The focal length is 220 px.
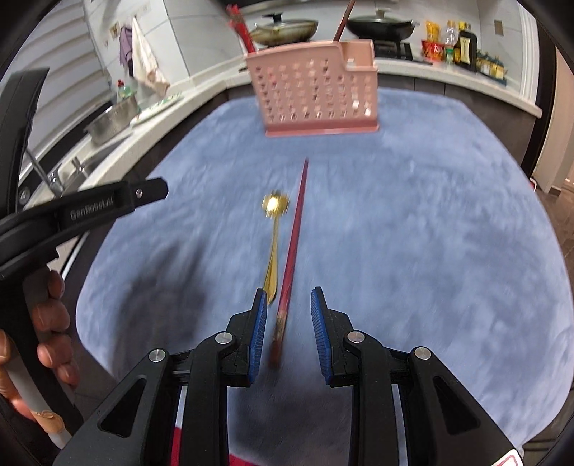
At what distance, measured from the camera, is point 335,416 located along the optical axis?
112mm

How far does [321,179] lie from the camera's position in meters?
0.25

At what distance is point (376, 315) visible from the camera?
15.0 centimetres

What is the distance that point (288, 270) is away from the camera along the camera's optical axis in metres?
0.19

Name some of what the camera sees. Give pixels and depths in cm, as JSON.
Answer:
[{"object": "gold spoon", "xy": [273, 244], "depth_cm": 20.8}, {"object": "single red chopstick", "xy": [292, 247], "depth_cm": 19.8}]

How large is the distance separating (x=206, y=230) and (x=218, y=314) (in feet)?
0.34

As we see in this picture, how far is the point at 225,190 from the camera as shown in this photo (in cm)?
27.4

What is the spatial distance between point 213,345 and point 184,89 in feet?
3.17

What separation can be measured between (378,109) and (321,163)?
0.22m

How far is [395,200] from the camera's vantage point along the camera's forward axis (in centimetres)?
21.0

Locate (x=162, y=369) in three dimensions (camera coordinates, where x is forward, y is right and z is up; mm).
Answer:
(57, -42, -43)

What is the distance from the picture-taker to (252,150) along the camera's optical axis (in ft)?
1.06

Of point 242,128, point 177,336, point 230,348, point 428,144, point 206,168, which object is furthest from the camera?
point 242,128

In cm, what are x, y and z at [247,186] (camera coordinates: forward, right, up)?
(26.9, -5.1, 6.8)

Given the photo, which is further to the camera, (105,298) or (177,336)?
(105,298)

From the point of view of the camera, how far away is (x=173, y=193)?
0.30 m

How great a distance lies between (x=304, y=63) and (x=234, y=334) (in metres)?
0.31

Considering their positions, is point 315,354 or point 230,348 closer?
point 230,348
